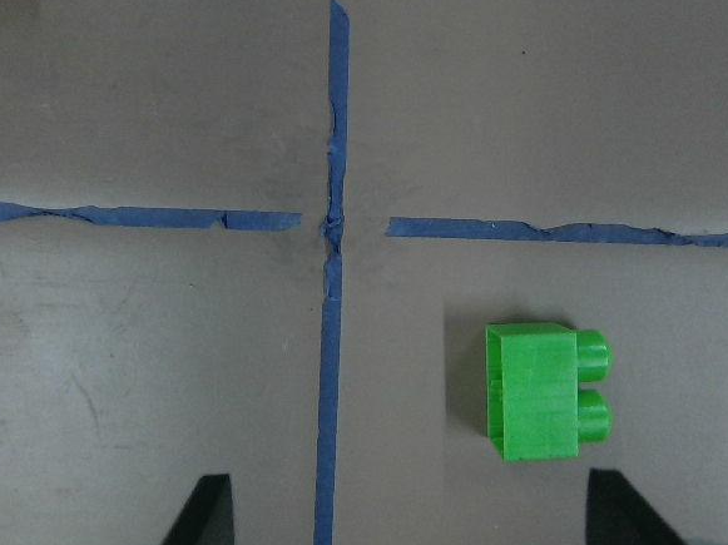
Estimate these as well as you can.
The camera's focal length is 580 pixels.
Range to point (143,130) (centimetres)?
30.0
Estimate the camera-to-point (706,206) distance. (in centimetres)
30.9
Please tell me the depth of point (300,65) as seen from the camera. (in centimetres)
29.9
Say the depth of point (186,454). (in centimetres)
31.4
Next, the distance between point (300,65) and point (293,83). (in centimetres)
0.9
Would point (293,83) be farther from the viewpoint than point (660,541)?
yes
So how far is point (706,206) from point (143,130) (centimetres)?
29.8
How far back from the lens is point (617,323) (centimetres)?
31.3
